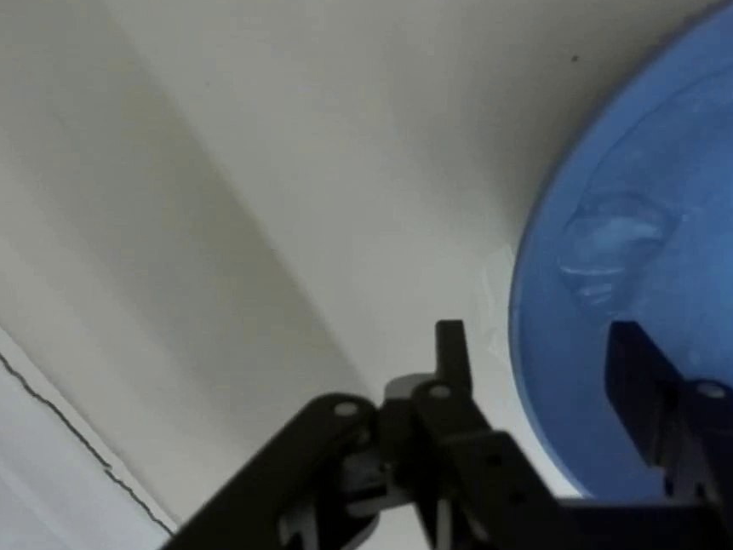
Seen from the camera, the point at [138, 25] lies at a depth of 20.6 centimetres.
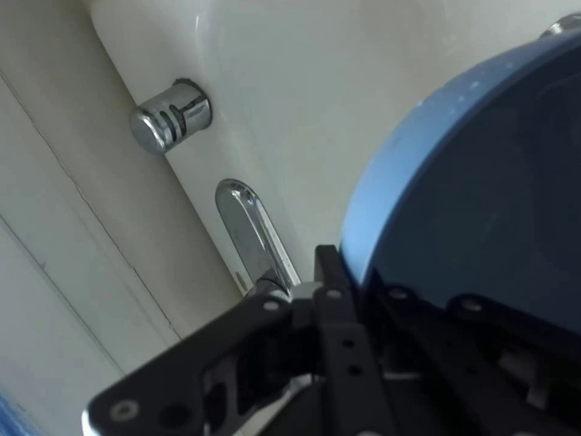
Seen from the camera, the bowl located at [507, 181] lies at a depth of 17.5 centimetres.
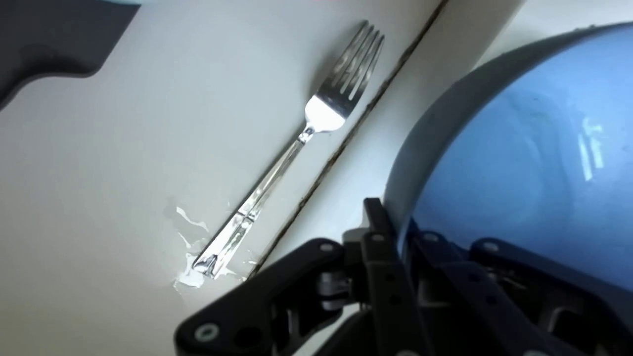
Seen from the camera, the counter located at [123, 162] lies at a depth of 22.2 centimetres.
